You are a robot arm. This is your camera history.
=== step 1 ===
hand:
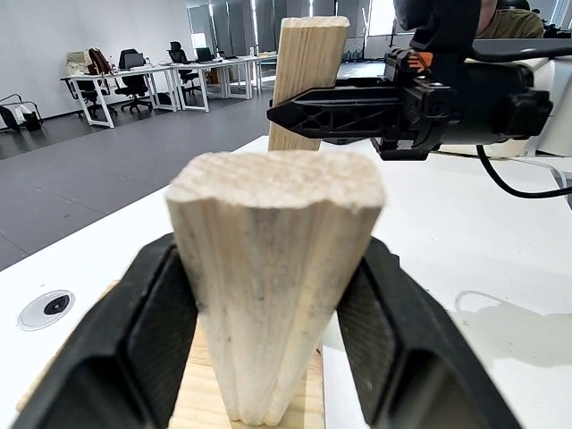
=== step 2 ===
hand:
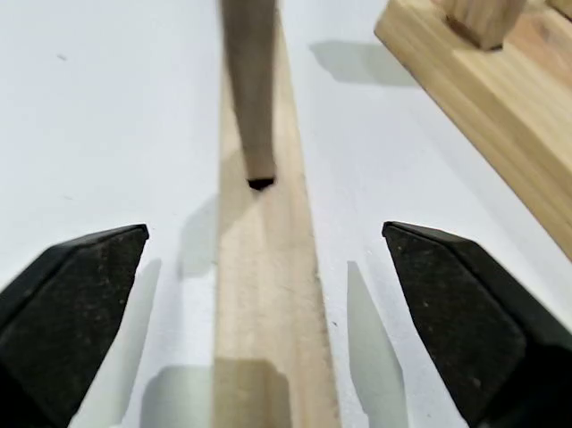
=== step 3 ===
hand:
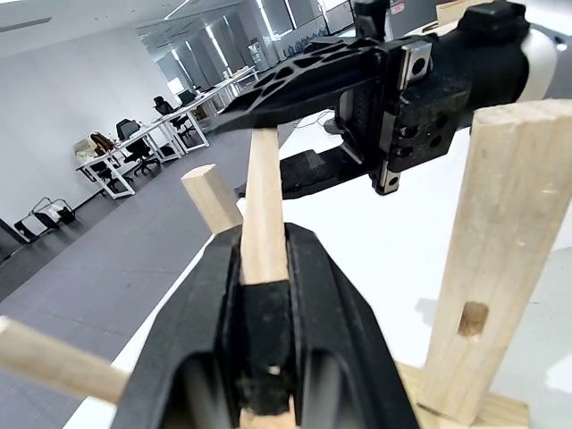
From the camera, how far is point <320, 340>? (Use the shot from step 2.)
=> Around 9 cm.
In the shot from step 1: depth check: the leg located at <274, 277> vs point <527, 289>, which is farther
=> Point <527, 289>.
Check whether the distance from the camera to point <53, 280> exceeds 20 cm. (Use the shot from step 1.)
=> Yes.
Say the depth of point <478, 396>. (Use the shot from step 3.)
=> Around 16 cm.
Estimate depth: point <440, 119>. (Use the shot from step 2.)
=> Around 16 cm.
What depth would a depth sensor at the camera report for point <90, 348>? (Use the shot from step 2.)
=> Around 7 cm.
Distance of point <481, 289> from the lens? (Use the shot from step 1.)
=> Around 31 cm.
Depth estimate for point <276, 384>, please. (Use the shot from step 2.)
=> Around 7 cm.
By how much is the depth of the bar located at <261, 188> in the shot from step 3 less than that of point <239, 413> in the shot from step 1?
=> 5 cm.
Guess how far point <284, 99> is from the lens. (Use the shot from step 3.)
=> Around 13 cm.
